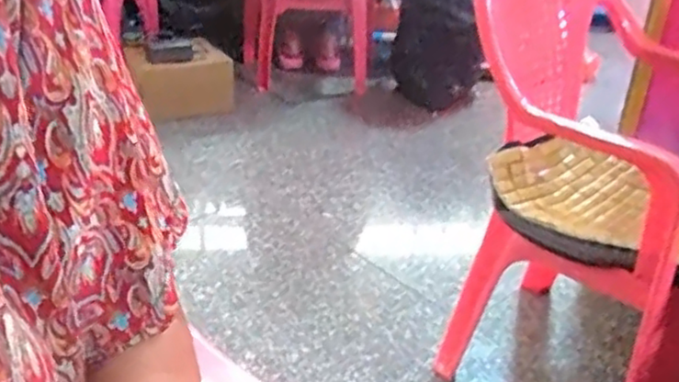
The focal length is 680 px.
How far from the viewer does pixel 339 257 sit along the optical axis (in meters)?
1.454

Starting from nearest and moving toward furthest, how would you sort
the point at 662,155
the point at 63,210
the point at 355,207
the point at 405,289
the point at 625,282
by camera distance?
the point at 63,210 → the point at 662,155 → the point at 625,282 → the point at 405,289 → the point at 355,207

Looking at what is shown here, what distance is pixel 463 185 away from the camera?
1846 mm

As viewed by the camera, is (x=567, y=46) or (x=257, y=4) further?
(x=257, y=4)

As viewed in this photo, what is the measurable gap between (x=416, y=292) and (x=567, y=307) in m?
0.297

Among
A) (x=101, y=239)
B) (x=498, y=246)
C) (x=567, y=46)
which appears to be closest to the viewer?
(x=101, y=239)

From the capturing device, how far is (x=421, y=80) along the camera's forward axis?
2526 millimetres

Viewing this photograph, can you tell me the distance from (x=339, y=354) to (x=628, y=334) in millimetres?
559

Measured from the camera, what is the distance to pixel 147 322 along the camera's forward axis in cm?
28.5

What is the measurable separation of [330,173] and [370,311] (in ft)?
2.160

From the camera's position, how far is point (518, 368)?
117.7 cm

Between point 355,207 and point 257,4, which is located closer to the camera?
point 355,207

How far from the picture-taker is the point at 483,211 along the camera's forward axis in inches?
69.41

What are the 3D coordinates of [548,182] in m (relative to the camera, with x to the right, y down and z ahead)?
(0.320, -0.013, 1.055)

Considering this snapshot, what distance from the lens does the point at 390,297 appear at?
1.345 meters

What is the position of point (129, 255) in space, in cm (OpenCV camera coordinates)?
(-8.5, 2.6, 27.2)

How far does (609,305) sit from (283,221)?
2.357 ft

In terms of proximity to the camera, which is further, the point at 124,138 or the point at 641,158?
the point at 641,158

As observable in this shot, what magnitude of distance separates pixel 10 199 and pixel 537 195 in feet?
2.940

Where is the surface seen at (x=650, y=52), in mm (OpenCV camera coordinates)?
(519, -231, 1154)

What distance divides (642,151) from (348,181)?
3.613 ft

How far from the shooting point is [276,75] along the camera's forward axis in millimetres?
2517

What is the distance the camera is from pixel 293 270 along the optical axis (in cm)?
141.1
